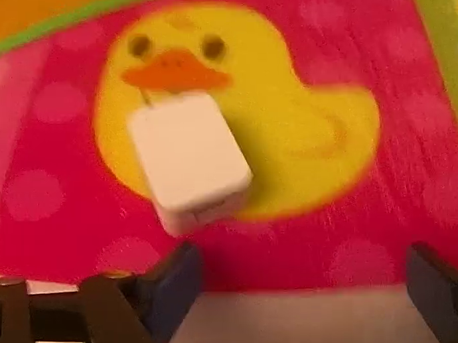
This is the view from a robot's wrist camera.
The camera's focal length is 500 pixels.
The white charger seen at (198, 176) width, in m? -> 0.034 m
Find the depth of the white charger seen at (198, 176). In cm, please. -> 16.6 cm
